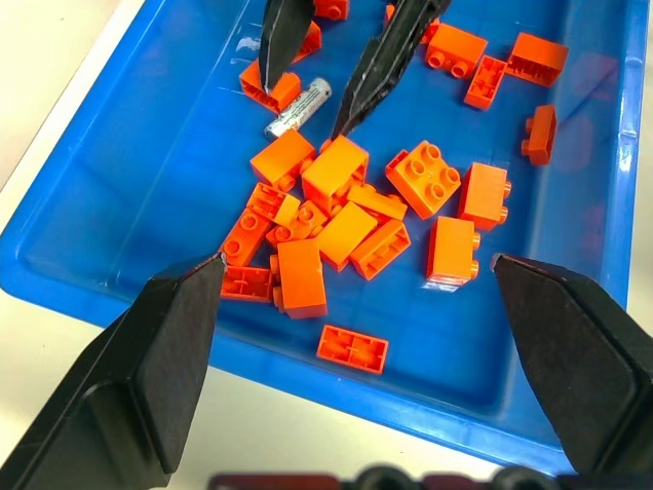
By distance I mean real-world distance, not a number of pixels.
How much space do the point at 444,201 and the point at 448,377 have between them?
0.275ft

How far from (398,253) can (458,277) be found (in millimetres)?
30

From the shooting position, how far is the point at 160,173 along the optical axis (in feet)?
0.74

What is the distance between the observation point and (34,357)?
0.638 feet

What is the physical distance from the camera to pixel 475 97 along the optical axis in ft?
0.74

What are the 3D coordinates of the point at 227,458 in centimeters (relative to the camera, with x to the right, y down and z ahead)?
(-4.4, 9.5, 17.9)

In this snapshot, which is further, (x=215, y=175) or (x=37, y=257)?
(x=215, y=175)

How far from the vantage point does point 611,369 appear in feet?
0.20

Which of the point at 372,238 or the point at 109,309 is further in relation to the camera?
the point at 372,238

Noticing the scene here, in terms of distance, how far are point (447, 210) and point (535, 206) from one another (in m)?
0.05

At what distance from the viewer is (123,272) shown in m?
0.21

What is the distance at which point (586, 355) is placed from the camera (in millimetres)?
67

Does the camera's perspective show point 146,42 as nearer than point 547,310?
No

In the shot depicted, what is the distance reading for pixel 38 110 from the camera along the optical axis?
0.24 m

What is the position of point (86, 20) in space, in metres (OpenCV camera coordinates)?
(-0.160, -0.150, 0.268)

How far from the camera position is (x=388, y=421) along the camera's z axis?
12.9cm

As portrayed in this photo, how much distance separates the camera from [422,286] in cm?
20.2

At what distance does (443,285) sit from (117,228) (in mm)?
165

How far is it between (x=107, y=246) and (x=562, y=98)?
256mm

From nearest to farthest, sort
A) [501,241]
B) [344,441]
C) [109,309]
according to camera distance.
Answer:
[109,309] → [344,441] → [501,241]

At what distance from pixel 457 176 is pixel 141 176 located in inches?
6.41

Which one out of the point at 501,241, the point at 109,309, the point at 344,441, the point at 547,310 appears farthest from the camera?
the point at 501,241

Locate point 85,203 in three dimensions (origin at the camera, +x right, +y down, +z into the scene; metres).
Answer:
(-0.106, -0.018, 0.178)
